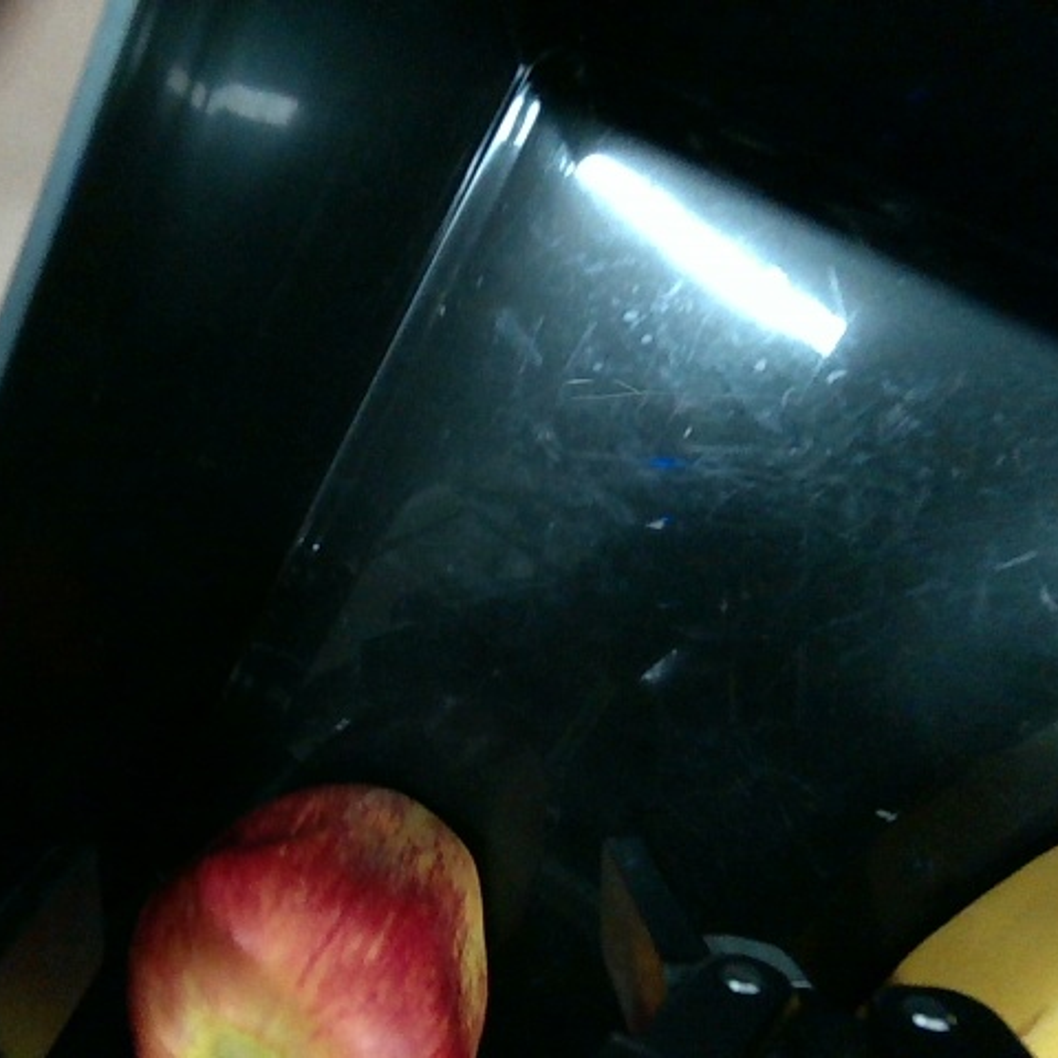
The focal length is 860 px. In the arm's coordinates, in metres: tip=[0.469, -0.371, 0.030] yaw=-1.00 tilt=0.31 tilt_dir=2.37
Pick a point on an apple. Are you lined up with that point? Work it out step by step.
Apple: pixel (322, 935)
Where the gripper would land: (356, 861)
Offset right in the image ≈ 0.001 m
Offset up in the image ≈ -0.004 m
Image right, in the arm's axes = (cos(yaw), sin(yaw)) = (cos(-1.00), sin(-1.00)) = (0.540, -0.841)
Image up, in the arm's axes = (-sin(yaw), cos(yaw)) = (0.841, 0.540)
Move = offset right × image right + offset up × image up = 0.001 × (0.540, -0.841) + (-0.004) × (0.841, 0.540) = (-0.003, -0.003) m
Target = tip + move = (0.469, -0.371) + (-0.003, -0.003) = (0.466, -0.374) m
Length of the move = √((-0.003)² + (-0.003)²) = 0.004 m
Lined up (within 0.02 m)? 0.004 < 0.02, so yes
